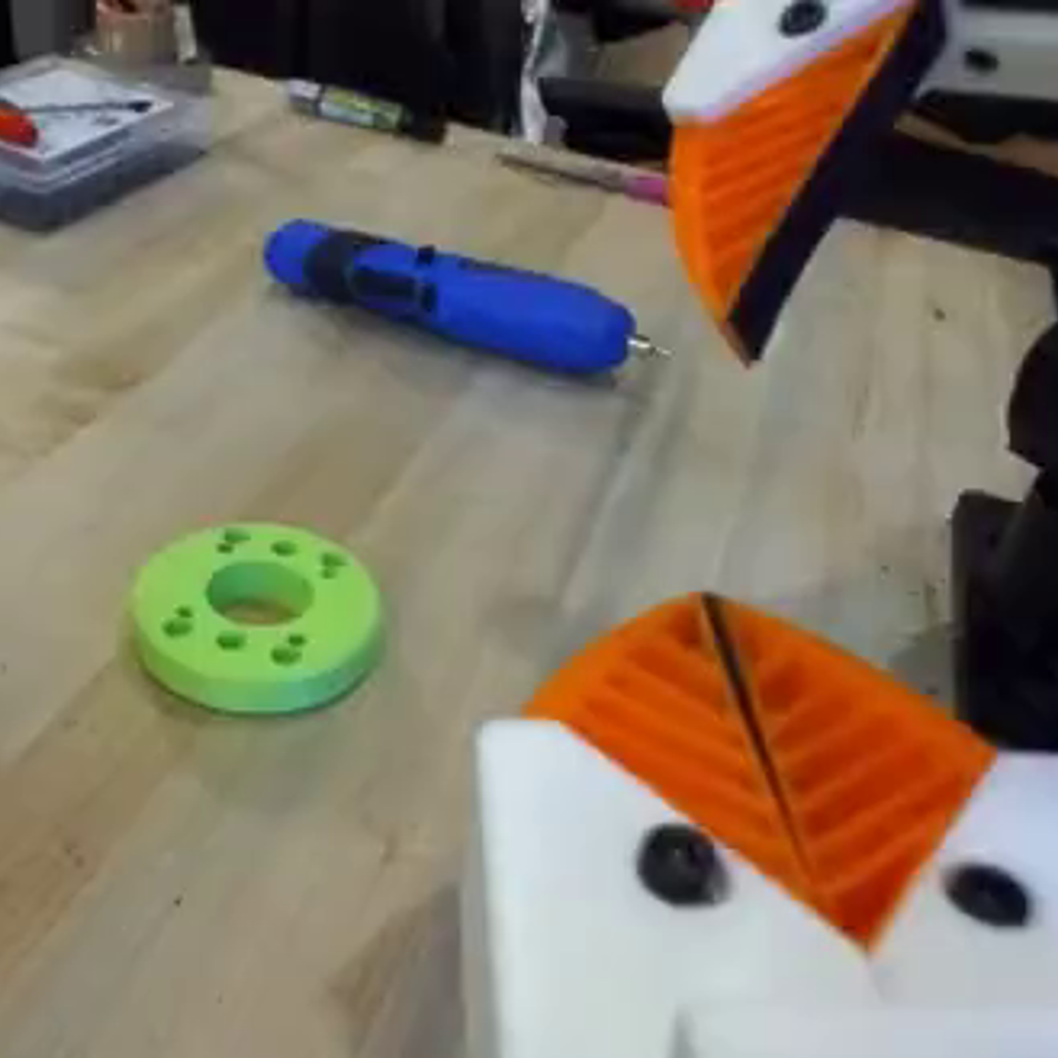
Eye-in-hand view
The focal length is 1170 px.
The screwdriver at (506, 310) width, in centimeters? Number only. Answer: 4.1
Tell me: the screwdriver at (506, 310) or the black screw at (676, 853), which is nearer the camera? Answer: black screw
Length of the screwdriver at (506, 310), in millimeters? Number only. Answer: 222
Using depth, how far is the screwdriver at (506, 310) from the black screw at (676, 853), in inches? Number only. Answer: 20.4
